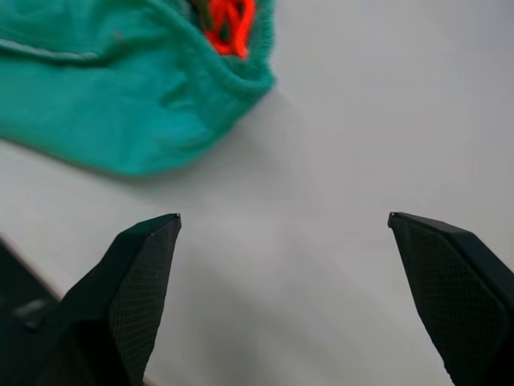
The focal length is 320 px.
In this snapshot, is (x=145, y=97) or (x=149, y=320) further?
(x=145, y=97)

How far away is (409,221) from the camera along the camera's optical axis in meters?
0.091

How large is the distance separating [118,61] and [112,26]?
0.016 meters

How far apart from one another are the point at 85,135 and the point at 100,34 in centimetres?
5.3

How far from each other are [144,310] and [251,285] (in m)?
0.078

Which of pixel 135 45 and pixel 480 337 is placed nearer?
pixel 480 337

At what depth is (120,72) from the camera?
0.514 feet

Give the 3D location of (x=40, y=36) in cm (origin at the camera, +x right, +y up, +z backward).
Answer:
(-10.4, 7.6, -15.2)

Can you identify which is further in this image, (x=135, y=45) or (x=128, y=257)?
(x=135, y=45)

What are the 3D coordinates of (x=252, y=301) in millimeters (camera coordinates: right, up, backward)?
(-1, -49, -142)

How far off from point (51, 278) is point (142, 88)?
95 mm

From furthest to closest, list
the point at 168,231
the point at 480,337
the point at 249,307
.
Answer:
the point at 249,307 → the point at 168,231 → the point at 480,337

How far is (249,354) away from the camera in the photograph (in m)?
0.135

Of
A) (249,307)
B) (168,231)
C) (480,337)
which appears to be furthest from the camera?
(249,307)

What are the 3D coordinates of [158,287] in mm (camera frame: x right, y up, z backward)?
(-25, -25, -81)

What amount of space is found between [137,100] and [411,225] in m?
0.133

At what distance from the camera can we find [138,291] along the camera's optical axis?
0.227 ft

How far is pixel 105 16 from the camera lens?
0.153m

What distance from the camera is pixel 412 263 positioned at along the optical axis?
0.291 ft

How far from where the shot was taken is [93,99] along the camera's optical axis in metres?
0.152

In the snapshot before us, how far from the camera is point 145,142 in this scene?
0.490 ft

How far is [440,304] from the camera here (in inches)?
2.97

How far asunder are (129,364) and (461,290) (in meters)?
0.072
